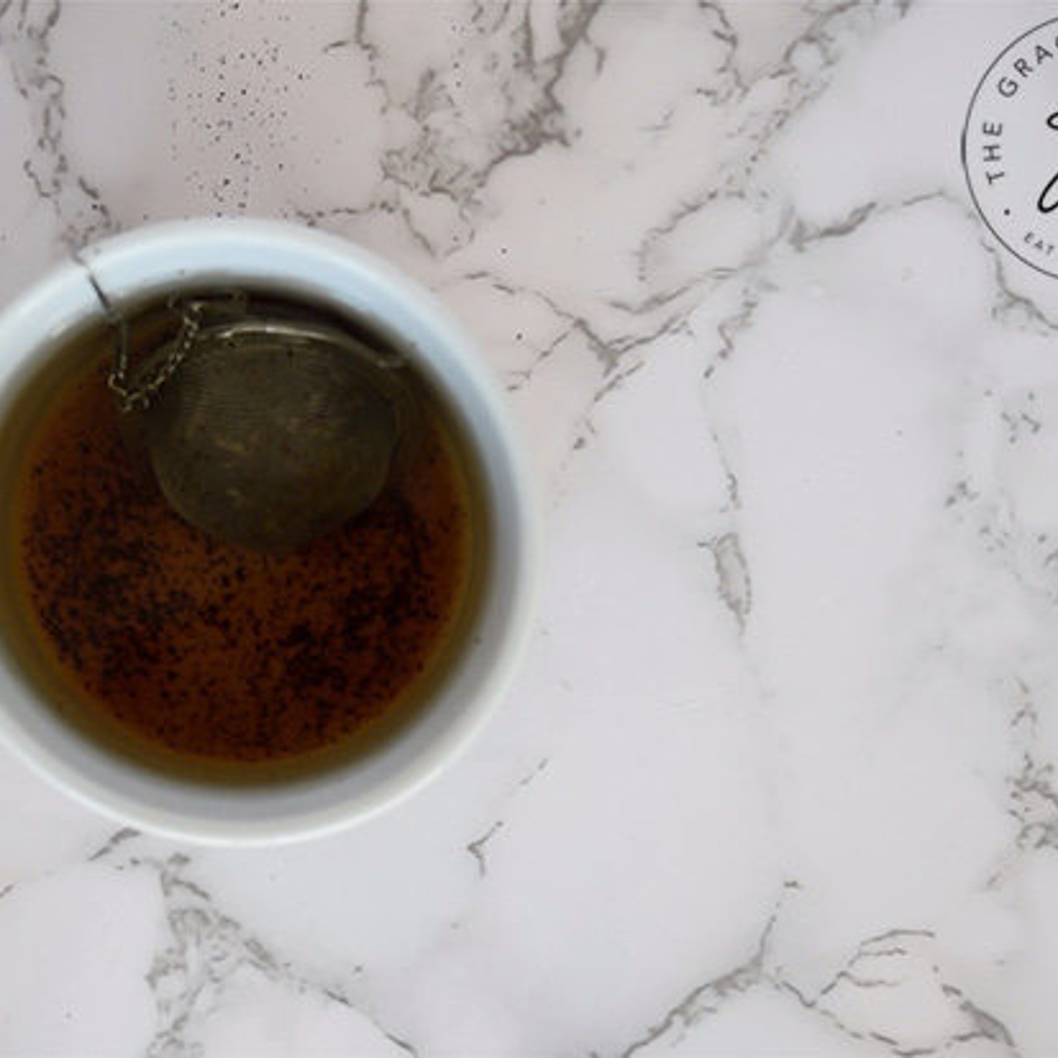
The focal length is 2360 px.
Operator: How much distance separates the camera from the tea infuser chain at (175, 352), in inches? Number only.
Robot: 14.6
